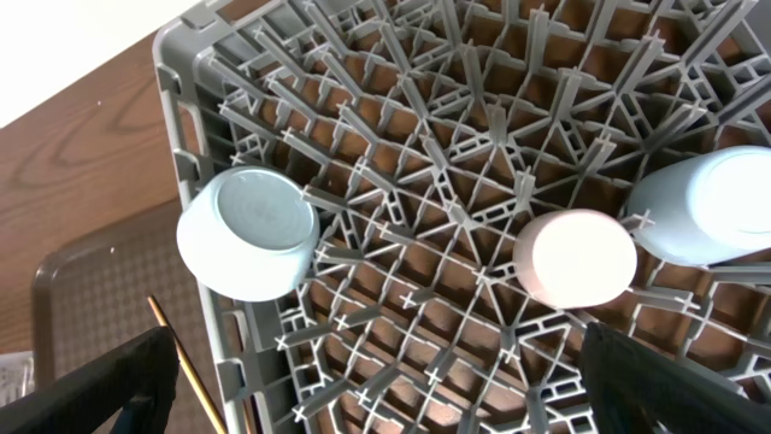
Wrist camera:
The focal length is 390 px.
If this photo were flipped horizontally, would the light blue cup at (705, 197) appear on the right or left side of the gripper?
Left.
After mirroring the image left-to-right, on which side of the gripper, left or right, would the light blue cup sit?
Left.
